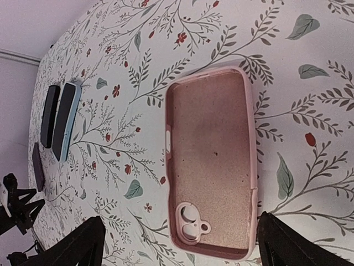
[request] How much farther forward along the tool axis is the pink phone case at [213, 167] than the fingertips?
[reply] Approximately 5.5 centimeters
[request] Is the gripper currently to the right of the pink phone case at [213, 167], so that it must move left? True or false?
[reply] False
